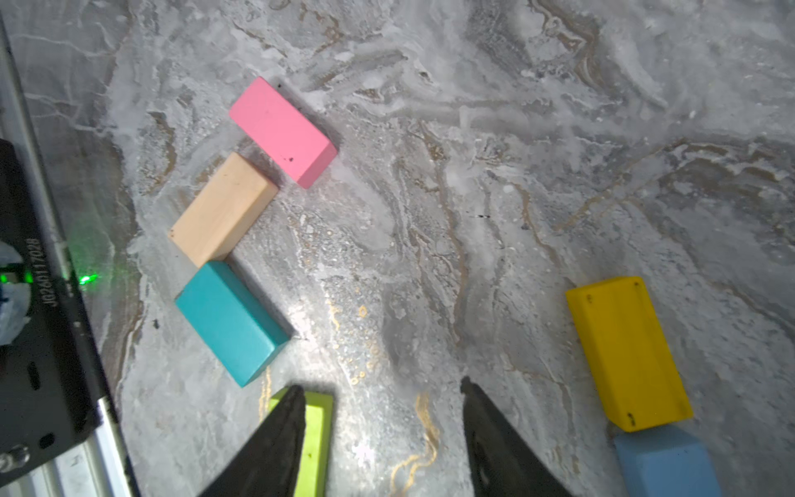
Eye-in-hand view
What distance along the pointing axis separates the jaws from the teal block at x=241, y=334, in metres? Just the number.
0.046
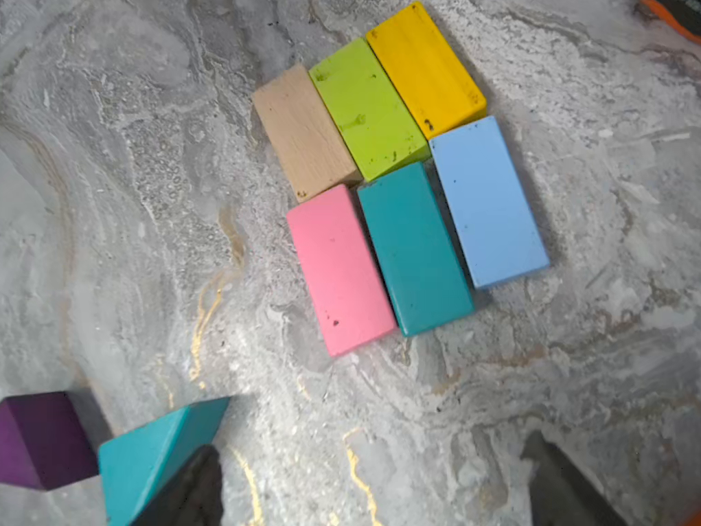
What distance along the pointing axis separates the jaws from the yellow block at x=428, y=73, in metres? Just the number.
0.098
